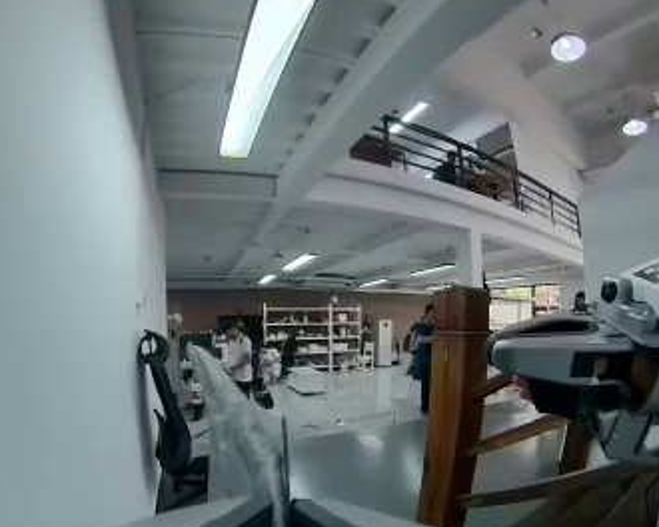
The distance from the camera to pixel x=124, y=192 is 1.234 m.
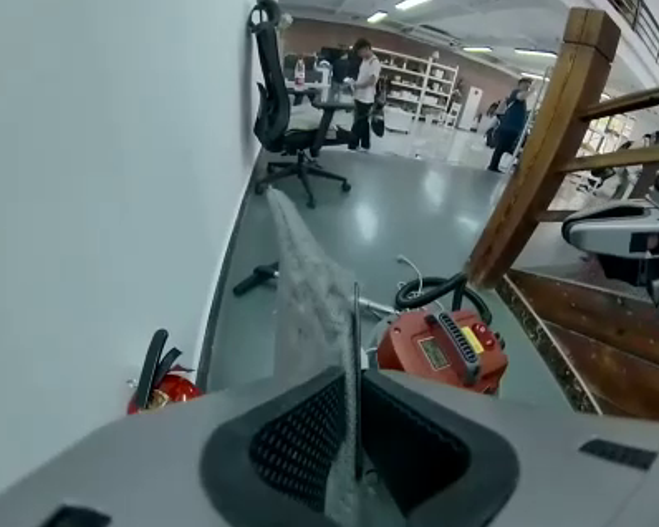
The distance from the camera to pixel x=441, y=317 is 0.433 m.
